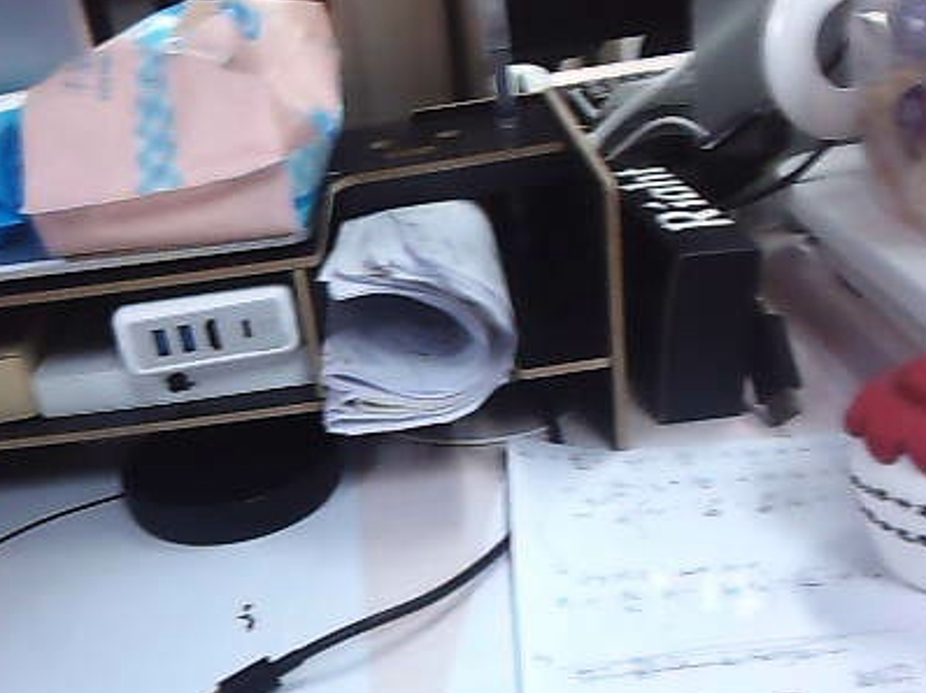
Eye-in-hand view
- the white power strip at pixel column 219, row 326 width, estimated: 30 mm
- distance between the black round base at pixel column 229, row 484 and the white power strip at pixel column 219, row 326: 67 mm
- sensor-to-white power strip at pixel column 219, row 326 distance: 444 mm
